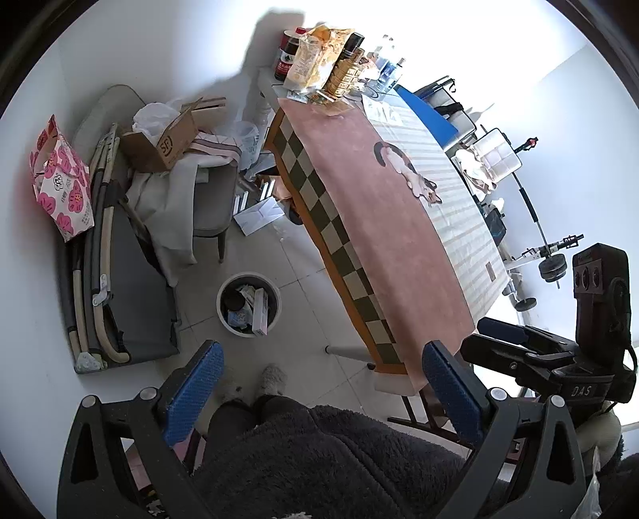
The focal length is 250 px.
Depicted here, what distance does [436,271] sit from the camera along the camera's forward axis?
2.122 ft

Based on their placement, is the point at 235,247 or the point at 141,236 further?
the point at 235,247

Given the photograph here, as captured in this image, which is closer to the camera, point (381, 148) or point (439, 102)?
point (381, 148)

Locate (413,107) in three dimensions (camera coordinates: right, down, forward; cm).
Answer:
(52.6, -90.8, 107.7)

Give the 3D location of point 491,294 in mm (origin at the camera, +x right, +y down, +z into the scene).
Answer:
(637, 96, 747)

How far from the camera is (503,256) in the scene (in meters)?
2.167

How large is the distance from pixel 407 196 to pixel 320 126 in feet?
1.107

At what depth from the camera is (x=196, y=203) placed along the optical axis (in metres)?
0.724

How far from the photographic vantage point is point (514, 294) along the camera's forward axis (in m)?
2.045

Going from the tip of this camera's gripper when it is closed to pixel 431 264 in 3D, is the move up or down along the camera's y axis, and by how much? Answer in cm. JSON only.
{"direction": "up", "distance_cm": 4.9}

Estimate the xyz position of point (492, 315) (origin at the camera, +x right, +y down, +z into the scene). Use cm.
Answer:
(162.2, 44.1, 185.3)

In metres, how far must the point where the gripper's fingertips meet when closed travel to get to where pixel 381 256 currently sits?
0.480

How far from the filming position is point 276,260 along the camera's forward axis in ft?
4.077

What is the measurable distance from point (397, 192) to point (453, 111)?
100.6 centimetres

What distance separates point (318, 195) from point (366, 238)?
0.607 ft

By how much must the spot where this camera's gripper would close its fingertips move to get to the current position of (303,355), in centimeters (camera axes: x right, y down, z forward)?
(-8.2, 39.2, 101.9)

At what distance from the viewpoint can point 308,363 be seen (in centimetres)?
114.7

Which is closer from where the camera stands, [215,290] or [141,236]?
[141,236]

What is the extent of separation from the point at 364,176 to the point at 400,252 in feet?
0.758

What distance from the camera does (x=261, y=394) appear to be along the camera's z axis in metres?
0.950

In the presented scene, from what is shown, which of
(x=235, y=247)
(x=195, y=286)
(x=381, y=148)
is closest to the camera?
(x=381, y=148)

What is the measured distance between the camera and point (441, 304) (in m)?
0.622

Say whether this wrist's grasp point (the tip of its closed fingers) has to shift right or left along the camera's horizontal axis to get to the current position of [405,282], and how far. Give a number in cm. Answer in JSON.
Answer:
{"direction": "right", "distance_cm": 21.7}

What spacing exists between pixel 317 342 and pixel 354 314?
54.3 centimetres

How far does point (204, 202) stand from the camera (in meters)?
0.735

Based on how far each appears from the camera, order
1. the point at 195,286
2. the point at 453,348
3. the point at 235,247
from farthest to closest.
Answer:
the point at 235,247 > the point at 195,286 > the point at 453,348

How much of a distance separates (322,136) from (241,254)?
750mm
